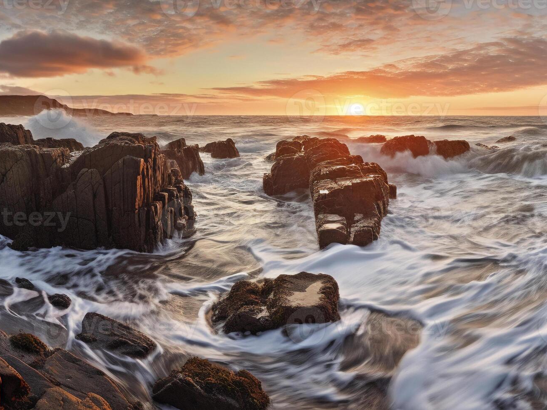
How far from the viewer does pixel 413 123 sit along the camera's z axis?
72222mm

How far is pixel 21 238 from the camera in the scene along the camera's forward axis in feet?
32.5

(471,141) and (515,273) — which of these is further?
(471,141)

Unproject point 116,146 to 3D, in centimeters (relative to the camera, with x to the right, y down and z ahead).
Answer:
(-288, -110, 1046)

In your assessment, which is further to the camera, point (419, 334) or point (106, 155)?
point (106, 155)

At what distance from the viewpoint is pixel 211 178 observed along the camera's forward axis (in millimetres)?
20674

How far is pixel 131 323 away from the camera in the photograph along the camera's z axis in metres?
7.10

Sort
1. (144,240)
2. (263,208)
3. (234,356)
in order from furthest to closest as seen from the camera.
(263,208), (144,240), (234,356)

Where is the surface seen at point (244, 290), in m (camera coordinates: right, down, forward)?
(-0.37, 1.18, 7.48)

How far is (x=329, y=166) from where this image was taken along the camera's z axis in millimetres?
14615

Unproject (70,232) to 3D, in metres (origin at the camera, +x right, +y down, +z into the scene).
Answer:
(-3.52, 0.49, 10.00)

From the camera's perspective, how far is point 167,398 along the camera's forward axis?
192 inches

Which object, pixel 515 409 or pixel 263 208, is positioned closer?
pixel 515 409

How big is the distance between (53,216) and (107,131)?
1319 inches

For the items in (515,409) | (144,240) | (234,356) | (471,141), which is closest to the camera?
(515,409)

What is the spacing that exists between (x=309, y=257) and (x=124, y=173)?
361 cm

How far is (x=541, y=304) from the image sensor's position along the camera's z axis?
274 inches

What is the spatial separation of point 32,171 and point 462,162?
17.9 meters

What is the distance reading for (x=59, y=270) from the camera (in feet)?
29.5

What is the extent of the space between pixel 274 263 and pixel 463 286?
335 centimetres

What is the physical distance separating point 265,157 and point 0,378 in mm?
23393

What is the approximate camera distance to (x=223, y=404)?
4.75 meters

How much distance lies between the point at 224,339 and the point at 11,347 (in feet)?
8.06
